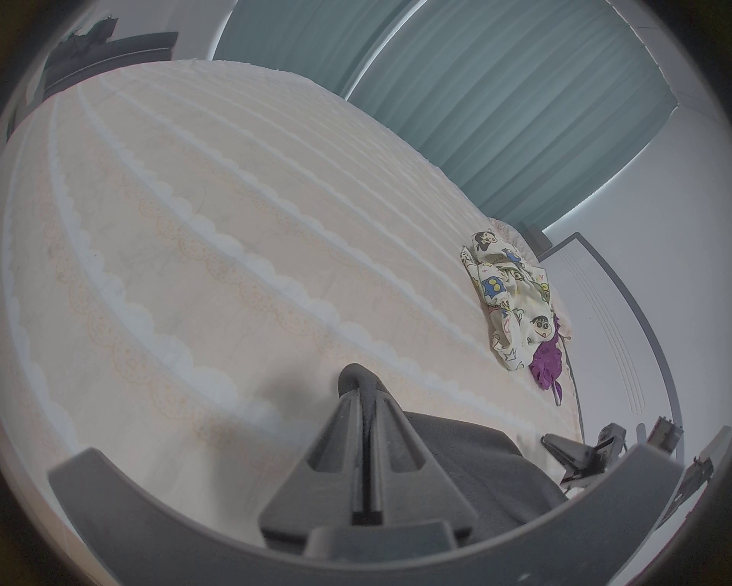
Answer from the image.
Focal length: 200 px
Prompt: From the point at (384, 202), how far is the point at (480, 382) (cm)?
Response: About 28.4cm apart.

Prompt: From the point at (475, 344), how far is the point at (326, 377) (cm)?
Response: About 20.4cm apart.

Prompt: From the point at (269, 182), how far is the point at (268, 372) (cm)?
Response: About 18.0cm apart.

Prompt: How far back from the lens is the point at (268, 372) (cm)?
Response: About 9.9cm.

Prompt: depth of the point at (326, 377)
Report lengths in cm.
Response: 11.7cm, roughly.

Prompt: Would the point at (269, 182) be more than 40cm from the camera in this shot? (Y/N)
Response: N

